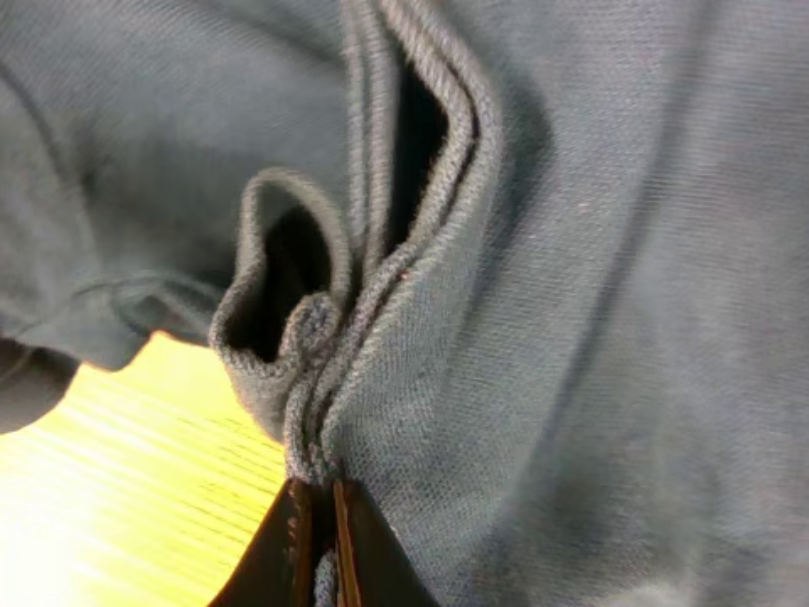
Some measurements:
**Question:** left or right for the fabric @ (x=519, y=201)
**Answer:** right

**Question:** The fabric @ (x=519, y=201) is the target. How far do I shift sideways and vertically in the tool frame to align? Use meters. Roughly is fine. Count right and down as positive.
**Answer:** [0.04, -0.04]

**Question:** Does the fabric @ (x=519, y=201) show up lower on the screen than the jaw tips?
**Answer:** no

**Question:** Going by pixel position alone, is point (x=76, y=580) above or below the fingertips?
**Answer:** below

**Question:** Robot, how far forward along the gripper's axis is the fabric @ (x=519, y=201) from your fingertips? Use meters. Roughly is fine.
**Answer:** 0.06

